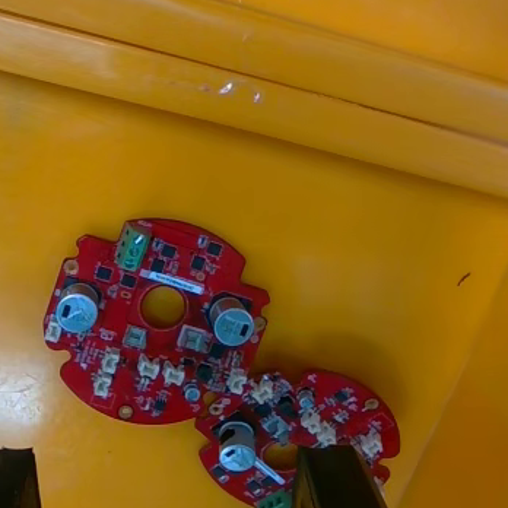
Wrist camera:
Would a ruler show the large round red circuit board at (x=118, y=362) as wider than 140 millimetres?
no
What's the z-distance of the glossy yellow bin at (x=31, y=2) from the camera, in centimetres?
15 centimetres.
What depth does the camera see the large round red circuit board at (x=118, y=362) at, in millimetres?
Maybe 245 millimetres.
